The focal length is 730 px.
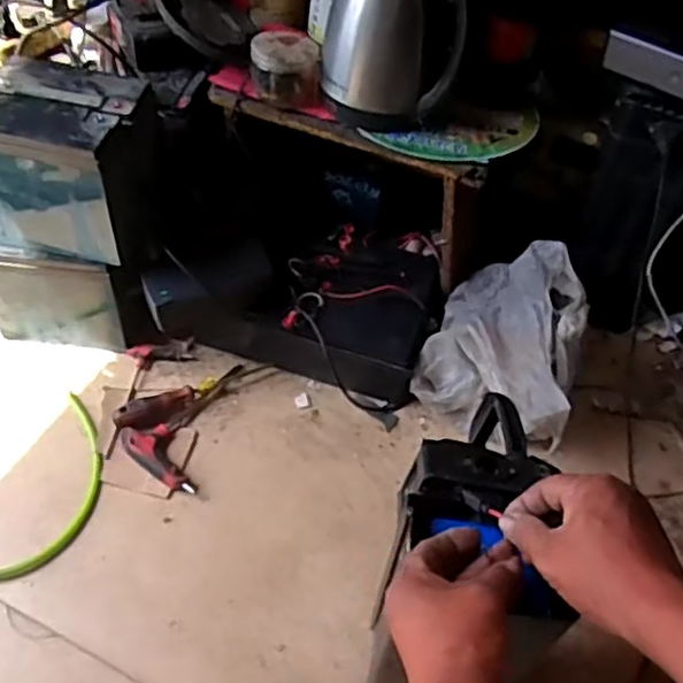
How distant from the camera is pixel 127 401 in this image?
0.962m

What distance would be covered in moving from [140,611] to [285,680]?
0.585 feet

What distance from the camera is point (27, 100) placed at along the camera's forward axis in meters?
0.838

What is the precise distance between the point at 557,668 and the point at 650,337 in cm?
55.5

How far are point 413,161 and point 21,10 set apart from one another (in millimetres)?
552

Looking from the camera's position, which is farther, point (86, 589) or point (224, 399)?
point (224, 399)

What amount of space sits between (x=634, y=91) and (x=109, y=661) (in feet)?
2.942

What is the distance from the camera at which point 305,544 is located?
34.06 inches

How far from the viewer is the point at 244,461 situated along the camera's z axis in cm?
94.2

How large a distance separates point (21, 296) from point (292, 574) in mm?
516

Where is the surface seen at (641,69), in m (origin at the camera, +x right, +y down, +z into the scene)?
(0.362, -0.329, 0.881)

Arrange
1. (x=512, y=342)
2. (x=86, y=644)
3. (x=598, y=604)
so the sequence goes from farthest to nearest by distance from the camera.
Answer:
1. (x=512, y=342)
2. (x=86, y=644)
3. (x=598, y=604)

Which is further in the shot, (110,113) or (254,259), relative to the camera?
(254,259)

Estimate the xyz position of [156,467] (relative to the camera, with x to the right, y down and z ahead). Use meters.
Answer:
(-0.228, 0.155, 0.899)

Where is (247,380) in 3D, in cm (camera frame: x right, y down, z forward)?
(-13.2, 5.4, 102.5)

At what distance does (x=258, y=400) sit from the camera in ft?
3.297

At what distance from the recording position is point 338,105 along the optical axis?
0.933 metres

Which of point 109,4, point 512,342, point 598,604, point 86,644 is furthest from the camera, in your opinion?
point 109,4

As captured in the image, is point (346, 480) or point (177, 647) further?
point (346, 480)

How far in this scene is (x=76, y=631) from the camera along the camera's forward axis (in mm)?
797

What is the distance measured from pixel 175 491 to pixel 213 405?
0.140 m

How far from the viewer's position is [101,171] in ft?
2.645

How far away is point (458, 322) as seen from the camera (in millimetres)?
950
